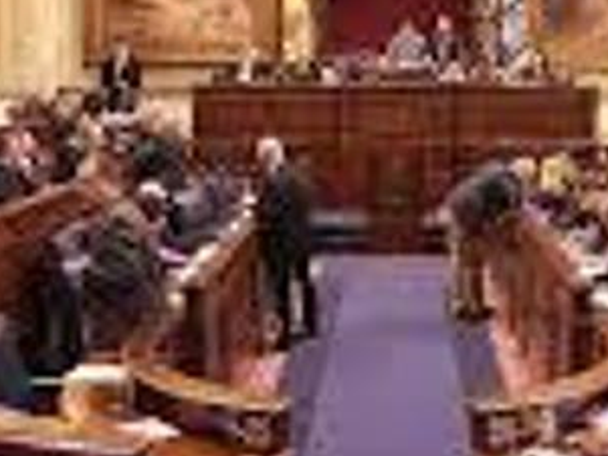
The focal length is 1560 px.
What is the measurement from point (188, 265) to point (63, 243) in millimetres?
906

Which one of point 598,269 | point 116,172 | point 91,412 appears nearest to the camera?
point 91,412

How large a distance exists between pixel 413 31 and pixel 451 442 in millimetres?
10794

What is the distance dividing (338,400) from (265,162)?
225cm

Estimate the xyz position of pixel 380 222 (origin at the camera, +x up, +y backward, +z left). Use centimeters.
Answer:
(5, -1463, -72)

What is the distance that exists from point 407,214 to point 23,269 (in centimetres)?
775

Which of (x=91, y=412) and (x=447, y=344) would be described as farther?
(x=447, y=344)

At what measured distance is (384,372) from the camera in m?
9.29

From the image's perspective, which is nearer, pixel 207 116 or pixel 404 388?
pixel 404 388

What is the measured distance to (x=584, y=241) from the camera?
372 inches

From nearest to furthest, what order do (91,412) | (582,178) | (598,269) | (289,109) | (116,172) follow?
(91,412)
(598,269)
(116,172)
(582,178)
(289,109)

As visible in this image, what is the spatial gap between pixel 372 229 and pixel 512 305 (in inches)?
180

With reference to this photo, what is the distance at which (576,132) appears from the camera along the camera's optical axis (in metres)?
14.7

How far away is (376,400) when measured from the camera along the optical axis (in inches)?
336

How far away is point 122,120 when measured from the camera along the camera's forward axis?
46.8ft

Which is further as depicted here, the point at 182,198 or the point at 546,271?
the point at 182,198

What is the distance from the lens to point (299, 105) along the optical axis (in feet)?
48.3

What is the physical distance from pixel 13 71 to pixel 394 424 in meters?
9.24

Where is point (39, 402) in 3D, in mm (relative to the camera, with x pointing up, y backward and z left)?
(-676, -6184, 1018)

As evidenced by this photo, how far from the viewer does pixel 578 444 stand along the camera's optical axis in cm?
415

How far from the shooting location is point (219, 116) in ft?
48.7

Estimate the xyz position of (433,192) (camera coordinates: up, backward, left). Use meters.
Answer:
(0.33, -14.65, -1.22)

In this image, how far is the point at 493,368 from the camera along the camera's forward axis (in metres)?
9.45
